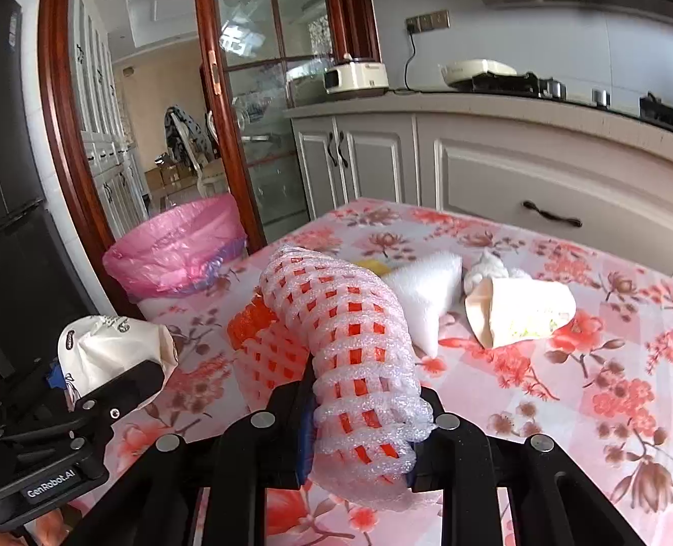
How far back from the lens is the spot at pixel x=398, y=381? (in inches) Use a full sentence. The spot at pixel x=398, y=381 appears at a camera distance of 3.3 in.
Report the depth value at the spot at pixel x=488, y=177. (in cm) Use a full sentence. The camera is separated from the spot at pixel x=488, y=177 by 58.1 cm.
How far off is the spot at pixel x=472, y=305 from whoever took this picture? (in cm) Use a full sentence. The z-distance from the camera to the spot at pixel x=472, y=305 is 26.6 cm.
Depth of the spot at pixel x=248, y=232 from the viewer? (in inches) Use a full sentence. The range from the camera to the spot at pixel x=248, y=232 is 59.8 in.
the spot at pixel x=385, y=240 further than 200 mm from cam Yes.
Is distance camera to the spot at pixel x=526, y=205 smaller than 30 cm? No.
